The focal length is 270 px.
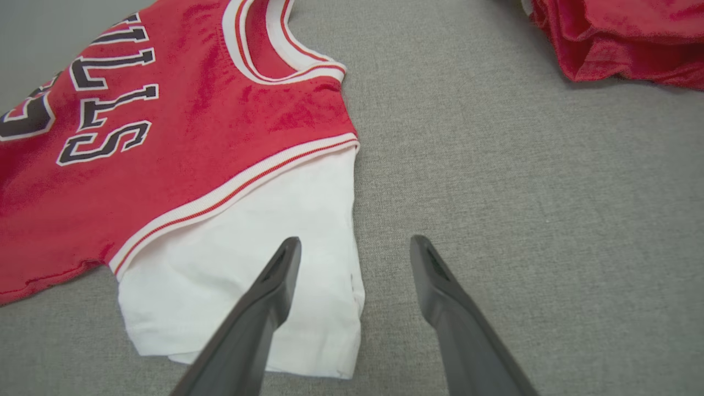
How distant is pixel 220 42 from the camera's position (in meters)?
0.203

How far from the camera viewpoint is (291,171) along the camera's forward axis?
157mm

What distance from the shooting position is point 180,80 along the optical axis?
19.6cm

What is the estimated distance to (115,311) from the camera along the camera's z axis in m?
0.151

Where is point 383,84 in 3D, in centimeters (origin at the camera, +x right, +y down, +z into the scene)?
(2.3, -9.6, 19.4)

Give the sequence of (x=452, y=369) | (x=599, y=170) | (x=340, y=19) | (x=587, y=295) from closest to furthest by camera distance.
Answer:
(x=452, y=369)
(x=587, y=295)
(x=599, y=170)
(x=340, y=19)

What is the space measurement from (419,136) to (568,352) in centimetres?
13.3

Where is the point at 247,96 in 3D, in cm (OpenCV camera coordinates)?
(-7.2, -8.6, 18.9)

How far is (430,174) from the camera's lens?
0.157 meters

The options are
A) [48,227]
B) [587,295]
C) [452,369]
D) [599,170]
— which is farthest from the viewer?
[48,227]

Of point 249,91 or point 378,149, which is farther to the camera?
point 249,91

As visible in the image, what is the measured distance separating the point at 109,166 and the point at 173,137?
0.051 metres

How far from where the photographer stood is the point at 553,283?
0.126 m

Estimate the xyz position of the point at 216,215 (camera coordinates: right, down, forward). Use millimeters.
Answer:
(-77, -2, 154)

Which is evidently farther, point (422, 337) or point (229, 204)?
point (229, 204)

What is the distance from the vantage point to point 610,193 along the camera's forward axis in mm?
140

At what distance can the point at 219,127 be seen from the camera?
0.181 meters

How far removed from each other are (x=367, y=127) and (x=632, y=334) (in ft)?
0.561

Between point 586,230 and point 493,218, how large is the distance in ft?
0.149

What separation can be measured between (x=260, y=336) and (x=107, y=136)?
0.712ft

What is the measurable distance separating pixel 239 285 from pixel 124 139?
150mm

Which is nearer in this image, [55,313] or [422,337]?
[422,337]

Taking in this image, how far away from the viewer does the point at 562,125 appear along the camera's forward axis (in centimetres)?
16.2
